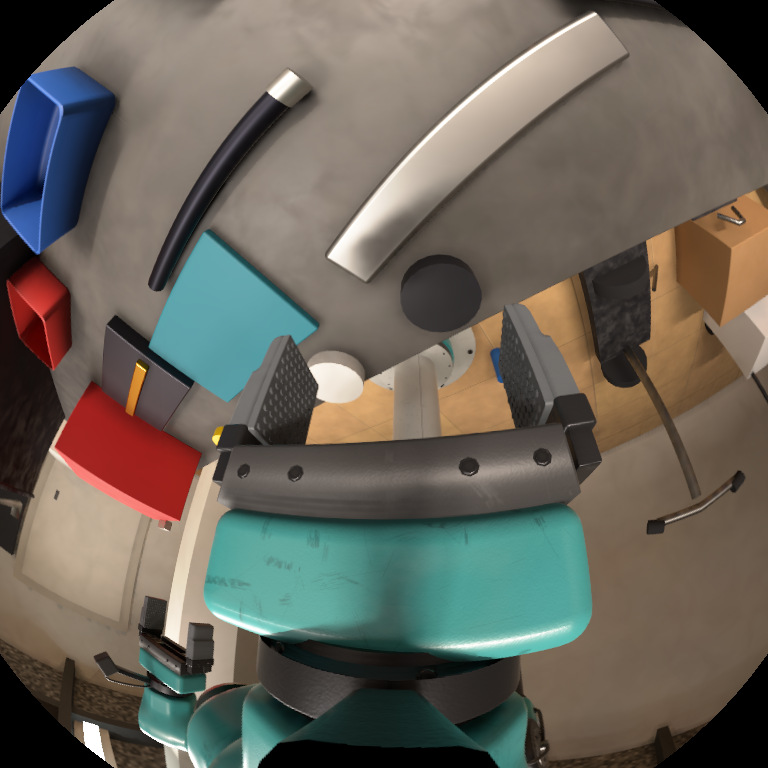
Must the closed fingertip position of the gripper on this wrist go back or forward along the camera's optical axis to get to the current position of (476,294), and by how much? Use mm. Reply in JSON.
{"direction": "forward", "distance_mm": 34}

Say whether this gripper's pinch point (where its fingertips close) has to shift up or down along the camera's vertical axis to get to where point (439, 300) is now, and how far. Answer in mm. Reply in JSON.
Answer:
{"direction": "up", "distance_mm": 36}

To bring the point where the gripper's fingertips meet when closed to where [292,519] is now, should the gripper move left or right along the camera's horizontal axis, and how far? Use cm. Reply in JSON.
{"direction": "left", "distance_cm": 2.9}

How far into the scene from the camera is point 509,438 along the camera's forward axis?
62 millimetres

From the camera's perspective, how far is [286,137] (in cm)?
10.5

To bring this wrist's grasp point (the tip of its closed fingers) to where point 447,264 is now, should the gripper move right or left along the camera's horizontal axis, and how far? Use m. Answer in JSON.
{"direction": "right", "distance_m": 0.030}

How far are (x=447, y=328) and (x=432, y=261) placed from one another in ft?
0.161

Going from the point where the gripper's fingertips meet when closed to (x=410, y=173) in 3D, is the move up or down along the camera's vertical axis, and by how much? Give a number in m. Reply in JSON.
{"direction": "up", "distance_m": 0.092}

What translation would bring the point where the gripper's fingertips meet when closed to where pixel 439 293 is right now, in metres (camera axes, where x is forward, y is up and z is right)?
(0.036, 0.040, 0.027)

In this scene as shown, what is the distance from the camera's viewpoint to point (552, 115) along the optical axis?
3.23 inches

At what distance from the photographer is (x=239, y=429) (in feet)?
0.295

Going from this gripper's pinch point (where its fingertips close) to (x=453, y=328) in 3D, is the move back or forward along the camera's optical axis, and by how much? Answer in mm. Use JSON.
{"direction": "forward", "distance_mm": 56}

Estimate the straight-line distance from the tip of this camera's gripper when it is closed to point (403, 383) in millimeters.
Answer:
889

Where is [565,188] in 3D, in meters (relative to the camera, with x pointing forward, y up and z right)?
(0.114, 0.115, 0.107)

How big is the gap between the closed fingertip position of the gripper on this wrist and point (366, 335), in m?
0.088

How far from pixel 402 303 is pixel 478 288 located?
0.049 metres

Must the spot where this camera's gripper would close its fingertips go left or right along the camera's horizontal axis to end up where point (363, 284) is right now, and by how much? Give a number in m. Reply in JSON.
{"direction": "left", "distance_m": 0.021}

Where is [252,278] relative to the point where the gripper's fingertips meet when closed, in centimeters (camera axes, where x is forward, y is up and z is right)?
(3.7, 5.5, -9.5)

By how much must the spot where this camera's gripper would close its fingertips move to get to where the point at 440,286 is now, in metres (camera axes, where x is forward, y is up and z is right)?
(0.032, 0.043, 0.027)

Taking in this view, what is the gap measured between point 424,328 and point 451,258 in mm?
51
